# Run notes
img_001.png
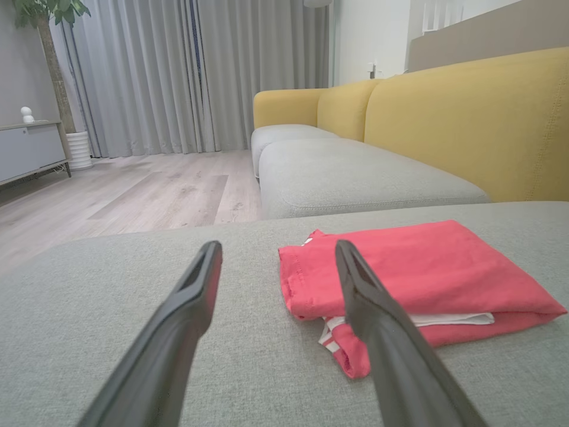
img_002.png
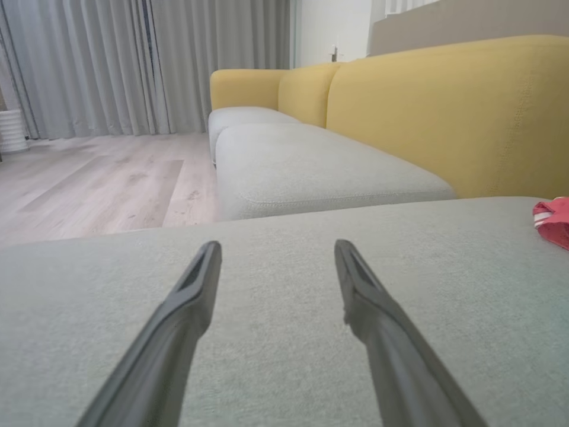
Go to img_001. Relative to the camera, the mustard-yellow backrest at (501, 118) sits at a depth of 0.74 metres.
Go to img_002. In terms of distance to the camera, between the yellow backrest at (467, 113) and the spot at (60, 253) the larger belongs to the yellow backrest at (467, 113).
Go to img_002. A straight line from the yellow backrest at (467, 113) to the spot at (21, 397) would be 0.90 metres long.
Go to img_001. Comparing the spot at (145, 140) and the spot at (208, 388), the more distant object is the spot at (145, 140).
